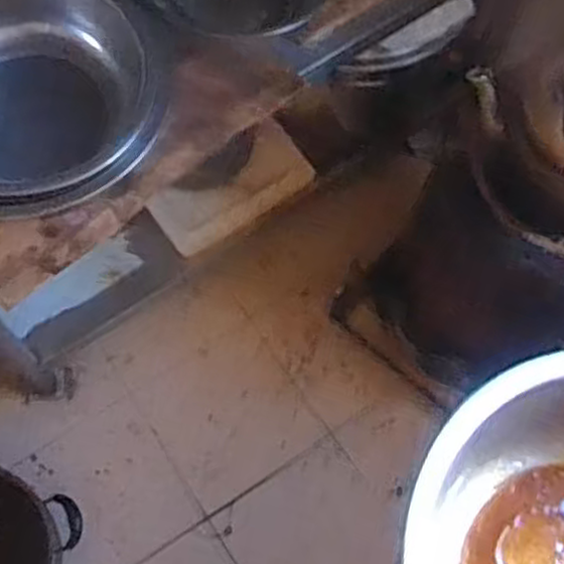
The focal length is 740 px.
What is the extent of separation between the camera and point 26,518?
136.7 centimetres

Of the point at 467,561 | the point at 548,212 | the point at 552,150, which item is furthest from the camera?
the point at 548,212

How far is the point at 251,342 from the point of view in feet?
5.304

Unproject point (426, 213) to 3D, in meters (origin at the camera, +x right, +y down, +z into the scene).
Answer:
(0.297, -0.142, 1.564)

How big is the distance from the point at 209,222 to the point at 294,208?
0.745 ft

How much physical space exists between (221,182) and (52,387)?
54.6 centimetres

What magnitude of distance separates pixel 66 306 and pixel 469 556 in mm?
982

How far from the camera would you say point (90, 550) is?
1418mm

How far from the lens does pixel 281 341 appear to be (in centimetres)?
162.2

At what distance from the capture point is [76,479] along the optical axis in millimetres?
1483

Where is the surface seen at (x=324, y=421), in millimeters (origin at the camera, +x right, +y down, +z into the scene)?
(89, 294, 1571)

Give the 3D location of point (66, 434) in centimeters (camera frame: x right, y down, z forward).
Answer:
(-44.9, 31.9, 152.2)

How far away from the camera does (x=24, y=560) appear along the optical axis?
136.2 cm

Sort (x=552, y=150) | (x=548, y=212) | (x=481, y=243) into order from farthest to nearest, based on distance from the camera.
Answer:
1. (x=481, y=243)
2. (x=548, y=212)
3. (x=552, y=150)

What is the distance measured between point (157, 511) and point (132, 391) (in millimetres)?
254

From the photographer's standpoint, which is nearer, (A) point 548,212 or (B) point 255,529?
(A) point 548,212

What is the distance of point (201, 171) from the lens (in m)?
1.474

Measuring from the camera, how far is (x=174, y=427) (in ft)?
5.090

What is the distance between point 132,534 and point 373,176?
2.957ft

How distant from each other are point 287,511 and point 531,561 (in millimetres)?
963

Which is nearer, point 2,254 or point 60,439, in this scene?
point 2,254

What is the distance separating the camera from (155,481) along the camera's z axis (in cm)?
150.2

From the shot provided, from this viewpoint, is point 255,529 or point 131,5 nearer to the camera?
point 131,5
